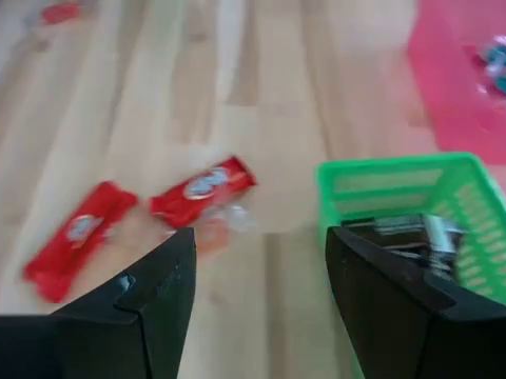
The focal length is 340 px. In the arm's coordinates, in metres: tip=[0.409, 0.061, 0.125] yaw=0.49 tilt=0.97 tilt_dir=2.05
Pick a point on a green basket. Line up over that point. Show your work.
Green basket: pixel (440, 184)
Going straight down, the gripper lands at: (252, 335)
Error right in the image ≈ 0.134 m
Error up in the image ≈ 0.093 m
Image right, in the arm's axes = (cos(yaw), sin(yaw)) = (cos(0.49), sin(0.49)) = (0.882, 0.471)
Image up, in the arm's axes = (-sin(yaw), cos(yaw)) = (-0.471, 0.882)
Move = error right × image right + error up × image up = 0.134 × (0.882, 0.471) + 0.093 × (-0.471, 0.882) = (0.074, 0.145) m
Goal = tip + move = (0.409, 0.061) + (0.074, 0.145) = (0.483, 0.206) m
Length of the move = √(0.074² + 0.145²) = 0.163 m
Lined up before moving (within 0.02 m)? 0.163 ≥ 0.02, so no
